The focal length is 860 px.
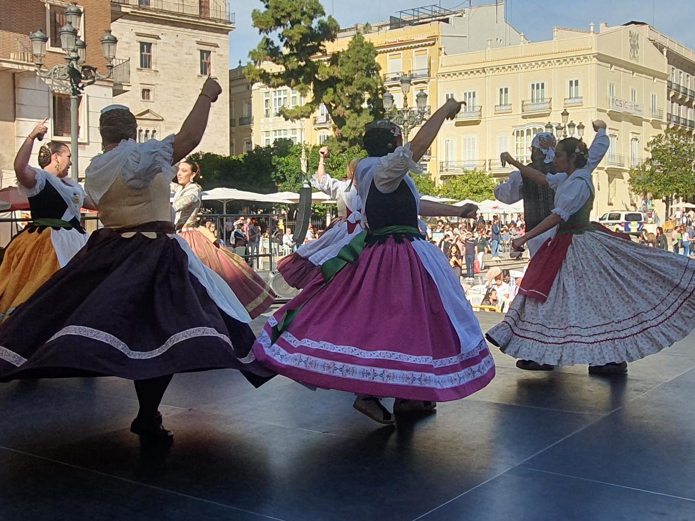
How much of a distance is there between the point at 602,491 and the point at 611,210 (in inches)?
1813

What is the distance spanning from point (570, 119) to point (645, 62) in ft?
30.9

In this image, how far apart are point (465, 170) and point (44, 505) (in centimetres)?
4522

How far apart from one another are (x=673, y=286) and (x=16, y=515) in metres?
3.84

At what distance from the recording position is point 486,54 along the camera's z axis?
154 ft

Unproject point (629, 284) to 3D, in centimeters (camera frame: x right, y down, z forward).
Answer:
(176, 15, 527)

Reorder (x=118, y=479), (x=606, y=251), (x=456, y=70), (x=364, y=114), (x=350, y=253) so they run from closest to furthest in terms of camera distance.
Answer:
(x=118, y=479), (x=350, y=253), (x=606, y=251), (x=364, y=114), (x=456, y=70)

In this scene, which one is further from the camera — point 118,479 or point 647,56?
point 647,56

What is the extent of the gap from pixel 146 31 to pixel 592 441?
1511 inches

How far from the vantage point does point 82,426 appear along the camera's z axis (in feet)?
14.8

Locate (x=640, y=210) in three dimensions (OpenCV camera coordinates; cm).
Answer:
(1411, -240, 4070)

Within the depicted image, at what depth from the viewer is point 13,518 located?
3138mm

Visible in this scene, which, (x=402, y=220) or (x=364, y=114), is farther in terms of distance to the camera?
(x=364, y=114)

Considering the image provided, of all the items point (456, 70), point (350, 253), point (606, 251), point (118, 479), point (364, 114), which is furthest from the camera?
point (456, 70)

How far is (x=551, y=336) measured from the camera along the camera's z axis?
206 inches

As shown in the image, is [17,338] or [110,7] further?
[110,7]

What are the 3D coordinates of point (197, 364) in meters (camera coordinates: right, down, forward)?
(-0.61, 0.42, 3.53)

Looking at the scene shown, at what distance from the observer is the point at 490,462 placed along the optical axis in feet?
12.1

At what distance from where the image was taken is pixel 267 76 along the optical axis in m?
35.3

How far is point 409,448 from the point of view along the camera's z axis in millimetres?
3930

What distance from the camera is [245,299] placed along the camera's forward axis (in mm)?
6343

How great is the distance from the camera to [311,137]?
5060 centimetres

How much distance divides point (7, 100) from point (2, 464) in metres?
22.5
